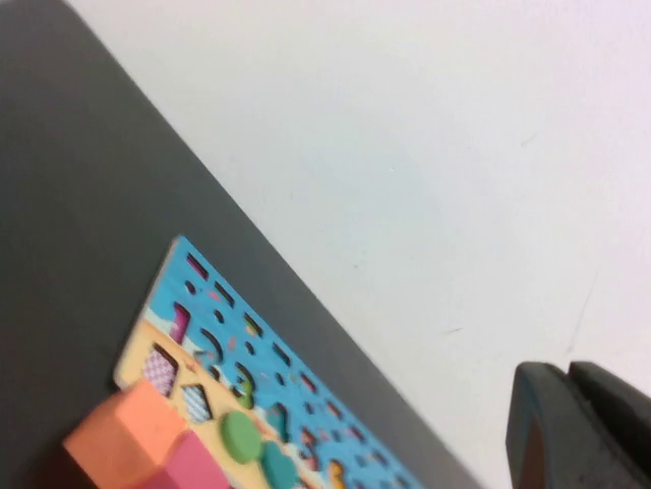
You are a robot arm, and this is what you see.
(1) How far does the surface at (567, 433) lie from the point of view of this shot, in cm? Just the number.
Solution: 8.6
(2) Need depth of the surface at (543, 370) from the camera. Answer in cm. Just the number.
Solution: 10.8
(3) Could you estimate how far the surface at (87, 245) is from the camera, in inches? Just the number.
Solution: 16.6
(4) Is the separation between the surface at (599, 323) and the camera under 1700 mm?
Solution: yep
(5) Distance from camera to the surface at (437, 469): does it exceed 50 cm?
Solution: yep
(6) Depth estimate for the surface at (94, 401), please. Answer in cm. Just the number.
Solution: 34.8
